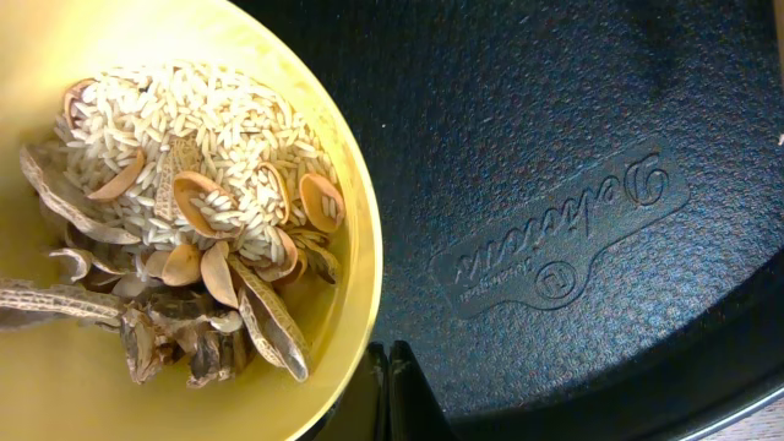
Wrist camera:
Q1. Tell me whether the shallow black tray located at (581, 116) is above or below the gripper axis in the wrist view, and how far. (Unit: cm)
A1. Up 4.7 centimeters.

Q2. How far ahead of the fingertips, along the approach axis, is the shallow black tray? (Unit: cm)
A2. 5.4 centimeters.

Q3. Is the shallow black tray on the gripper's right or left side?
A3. Right.

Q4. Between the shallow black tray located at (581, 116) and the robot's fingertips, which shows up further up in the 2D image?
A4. The shallow black tray located at (581, 116).

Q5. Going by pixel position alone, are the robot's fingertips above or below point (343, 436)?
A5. Above.

